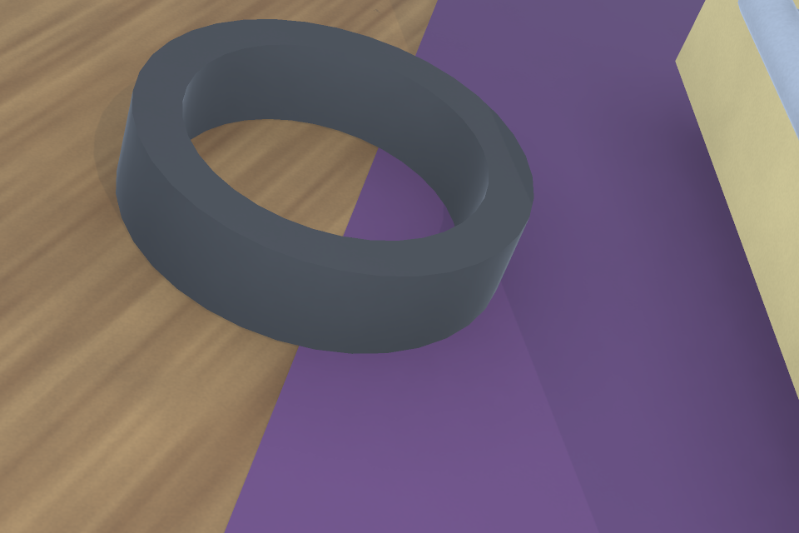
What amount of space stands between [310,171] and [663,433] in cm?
11.3

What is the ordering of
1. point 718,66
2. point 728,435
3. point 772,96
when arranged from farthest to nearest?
point 718,66
point 772,96
point 728,435

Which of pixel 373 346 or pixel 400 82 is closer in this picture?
pixel 373 346

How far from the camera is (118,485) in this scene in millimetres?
262

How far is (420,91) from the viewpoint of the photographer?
1.171 ft

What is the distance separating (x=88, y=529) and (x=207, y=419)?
0.125 feet

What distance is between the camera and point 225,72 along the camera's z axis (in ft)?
1.133

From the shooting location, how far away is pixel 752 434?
1.075ft

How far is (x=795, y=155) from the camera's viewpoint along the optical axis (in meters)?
0.339

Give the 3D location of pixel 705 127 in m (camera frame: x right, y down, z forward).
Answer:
(0.088, -0.040, 0.393)

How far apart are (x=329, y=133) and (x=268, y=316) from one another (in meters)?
0.086

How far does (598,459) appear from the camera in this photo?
306mm

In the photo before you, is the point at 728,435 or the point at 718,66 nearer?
the point at 728,435

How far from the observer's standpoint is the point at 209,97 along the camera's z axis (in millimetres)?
346

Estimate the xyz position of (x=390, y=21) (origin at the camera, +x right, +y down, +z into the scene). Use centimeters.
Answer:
(-0.3, -7.7, 42.8)

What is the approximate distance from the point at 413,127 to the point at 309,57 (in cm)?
3.3

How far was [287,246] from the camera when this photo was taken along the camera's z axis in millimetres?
292

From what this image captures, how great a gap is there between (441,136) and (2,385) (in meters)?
0.137

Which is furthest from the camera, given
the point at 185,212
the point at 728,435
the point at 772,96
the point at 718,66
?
the point at 718,66

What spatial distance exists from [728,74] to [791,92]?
0.116 meters

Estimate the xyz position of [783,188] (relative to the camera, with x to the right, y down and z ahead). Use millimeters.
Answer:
(96, -19, 341)

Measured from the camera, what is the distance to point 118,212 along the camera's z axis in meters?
0.322

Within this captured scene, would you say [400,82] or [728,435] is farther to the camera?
[400,82]
